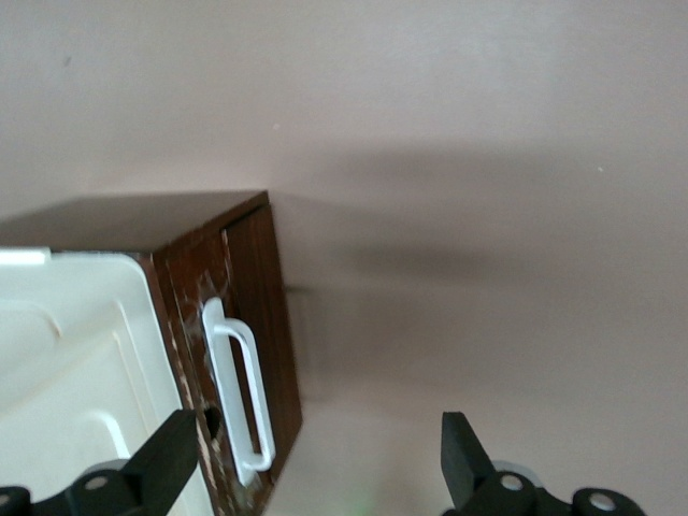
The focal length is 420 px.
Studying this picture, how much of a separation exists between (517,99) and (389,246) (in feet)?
0.638

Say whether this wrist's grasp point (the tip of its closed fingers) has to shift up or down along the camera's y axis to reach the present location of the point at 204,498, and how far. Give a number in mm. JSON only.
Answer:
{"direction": "down", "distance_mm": 163}

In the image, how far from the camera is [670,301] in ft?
1.406

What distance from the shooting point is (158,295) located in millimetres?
308

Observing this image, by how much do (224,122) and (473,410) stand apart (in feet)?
1.529

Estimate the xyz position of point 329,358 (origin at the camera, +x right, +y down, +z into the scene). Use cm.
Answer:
(-2.4, 12.7, 55.9)

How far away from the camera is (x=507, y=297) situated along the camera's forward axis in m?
0.467

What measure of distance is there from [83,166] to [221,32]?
256mm

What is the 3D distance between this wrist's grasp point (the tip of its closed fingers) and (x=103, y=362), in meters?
0.181

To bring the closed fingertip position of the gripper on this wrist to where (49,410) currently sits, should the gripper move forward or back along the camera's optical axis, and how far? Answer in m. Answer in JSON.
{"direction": "forward", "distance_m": 0.071}

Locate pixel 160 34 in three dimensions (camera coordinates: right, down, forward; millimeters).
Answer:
(-196, -241, 436)

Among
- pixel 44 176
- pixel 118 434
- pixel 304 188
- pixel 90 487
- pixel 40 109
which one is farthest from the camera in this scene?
pixel 44 176

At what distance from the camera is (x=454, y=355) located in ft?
1.686

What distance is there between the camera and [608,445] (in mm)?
516

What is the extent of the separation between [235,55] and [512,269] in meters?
0.369

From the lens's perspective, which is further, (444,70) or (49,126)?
(49,126)

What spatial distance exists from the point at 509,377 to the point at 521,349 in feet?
0.142

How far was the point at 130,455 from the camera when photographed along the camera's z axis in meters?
0.293

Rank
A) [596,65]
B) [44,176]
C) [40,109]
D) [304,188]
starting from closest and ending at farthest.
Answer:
[596,65]
[304,188]
[40,109]
[44,176]

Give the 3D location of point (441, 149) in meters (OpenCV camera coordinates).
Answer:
(0.094, -0.115, 0.419)

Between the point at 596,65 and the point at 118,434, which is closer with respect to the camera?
the point at 118,434

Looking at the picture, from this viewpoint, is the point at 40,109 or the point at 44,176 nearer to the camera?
the point at 40,109

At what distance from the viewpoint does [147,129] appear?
483 millimetres

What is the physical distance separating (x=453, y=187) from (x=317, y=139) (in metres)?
0.151

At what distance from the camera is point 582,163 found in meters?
0.395

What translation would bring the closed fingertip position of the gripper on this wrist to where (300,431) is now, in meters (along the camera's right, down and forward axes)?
(-0.059, 0.201, 0.466)

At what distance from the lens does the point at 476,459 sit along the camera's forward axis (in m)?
0.115
